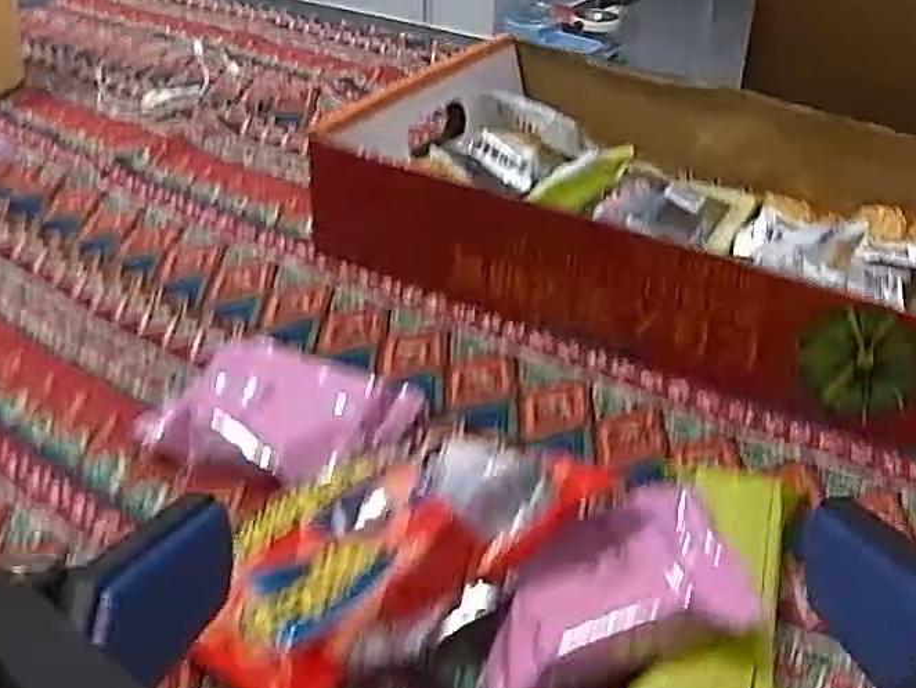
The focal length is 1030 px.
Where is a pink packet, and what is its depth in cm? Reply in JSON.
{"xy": [645, 577], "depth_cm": 30.5}
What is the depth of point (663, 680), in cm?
29.3
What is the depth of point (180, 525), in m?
0.111
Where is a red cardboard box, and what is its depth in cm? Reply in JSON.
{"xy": [822, 353], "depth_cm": 42.6}
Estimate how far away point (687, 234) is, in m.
0.576
